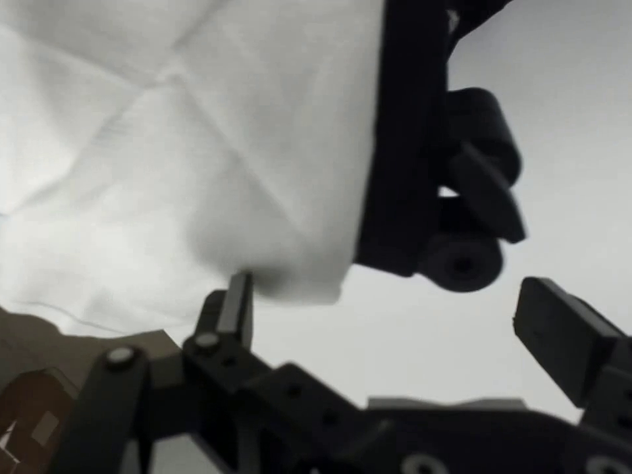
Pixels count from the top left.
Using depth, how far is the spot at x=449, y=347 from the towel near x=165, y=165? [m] 0.496
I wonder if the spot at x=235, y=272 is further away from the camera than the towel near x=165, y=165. Yes
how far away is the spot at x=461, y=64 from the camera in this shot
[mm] 379
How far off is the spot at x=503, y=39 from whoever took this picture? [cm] 36.4
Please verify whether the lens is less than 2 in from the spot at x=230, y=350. No
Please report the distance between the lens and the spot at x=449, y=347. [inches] 22.1
